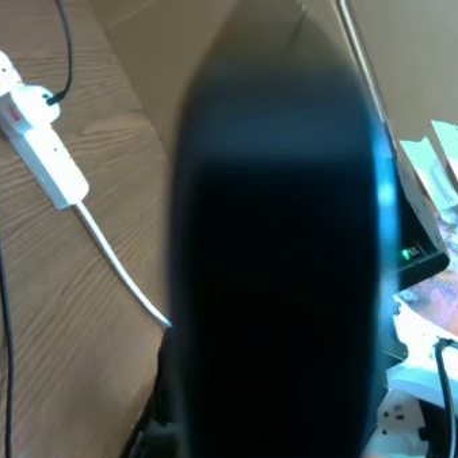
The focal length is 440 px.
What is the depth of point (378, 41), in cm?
82.0
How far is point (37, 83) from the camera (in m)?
0.628
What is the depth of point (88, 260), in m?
0.607
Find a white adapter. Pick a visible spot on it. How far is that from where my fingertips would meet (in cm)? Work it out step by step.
Where the fingertips would meet: pixel (266, 400), depth ~ 9.5 cm
White adapter: pixel (15, 100), depth ~ 50.5 cm
Ahead = object depth - fingertip depth = 50.5 - 9.5 = 41.0 cm
Right of the fingertips ~ -29.4 cm
Down from the fingertips ~ -20.0 cm
Total distance = sqrt(ahead**2 + right**2 + down**2) = sqrt(41.0**2 + (-29.4)**2 + (-20.0)**2) = 54.3 cm
